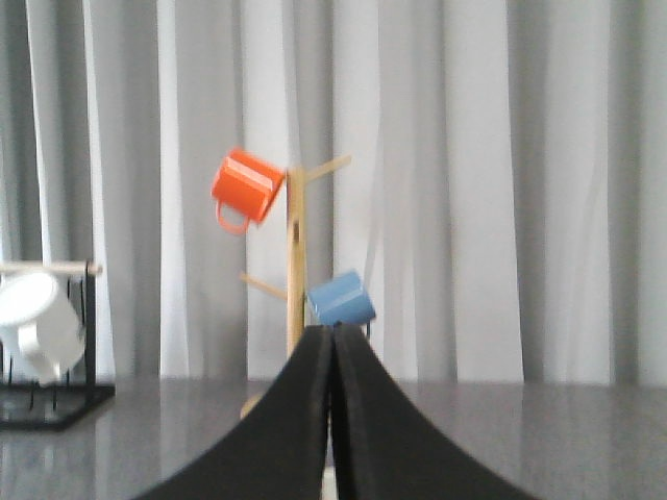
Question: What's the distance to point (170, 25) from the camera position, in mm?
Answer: 734 mm or so.

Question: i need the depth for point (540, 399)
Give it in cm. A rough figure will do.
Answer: I'd estimate 68 cm.

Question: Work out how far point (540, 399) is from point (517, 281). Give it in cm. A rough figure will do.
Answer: ~16 cm

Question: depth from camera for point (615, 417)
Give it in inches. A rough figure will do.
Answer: Around 24 in.

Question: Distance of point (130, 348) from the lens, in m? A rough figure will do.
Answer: Estimated at 0.81 m.

